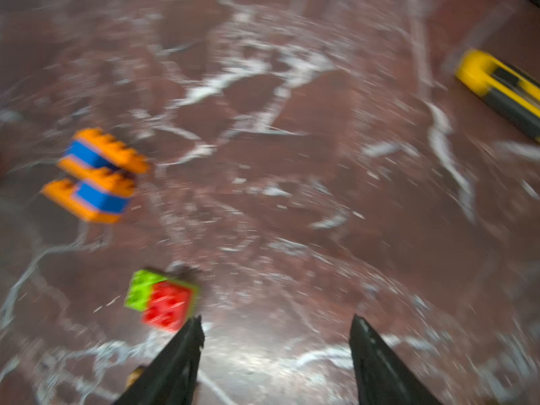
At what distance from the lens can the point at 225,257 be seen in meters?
0.233

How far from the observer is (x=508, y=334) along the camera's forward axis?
0.190m

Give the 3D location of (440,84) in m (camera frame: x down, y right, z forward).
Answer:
(-0.113, 0.176, 0.230)

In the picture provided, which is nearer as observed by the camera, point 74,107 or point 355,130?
point 355,130

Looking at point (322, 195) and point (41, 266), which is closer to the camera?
point (322, 195)

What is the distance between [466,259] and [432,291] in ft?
0.136

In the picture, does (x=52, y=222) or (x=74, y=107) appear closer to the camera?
(x=52, y=222)

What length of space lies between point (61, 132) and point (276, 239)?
11.57 inches

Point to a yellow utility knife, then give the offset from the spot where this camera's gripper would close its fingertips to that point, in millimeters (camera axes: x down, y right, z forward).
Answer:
(527, 105), offset (-131, 230, 102)

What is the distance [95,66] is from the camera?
0.965ft

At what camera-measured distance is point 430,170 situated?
0.219 metres

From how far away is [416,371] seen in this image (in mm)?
195

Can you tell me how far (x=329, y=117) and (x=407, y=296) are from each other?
178 millimetres

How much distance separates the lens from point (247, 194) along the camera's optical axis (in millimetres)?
240

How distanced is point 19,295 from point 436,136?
473mm

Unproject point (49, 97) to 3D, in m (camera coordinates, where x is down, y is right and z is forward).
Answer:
(-0.127, -0.285, 0.297)

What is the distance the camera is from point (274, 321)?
217mm

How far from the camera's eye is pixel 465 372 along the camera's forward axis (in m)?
0.190

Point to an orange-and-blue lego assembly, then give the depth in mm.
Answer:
(96, 176), 232 mm
